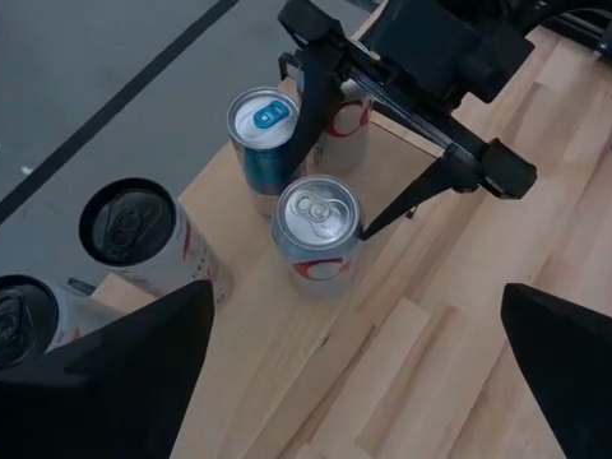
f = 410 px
The along-axis distance from the fingertips to the silver-topped can at (319, 230) works out to 15.5 cm.
The silver-topped can at (319, 230) lies to the gripper's left.
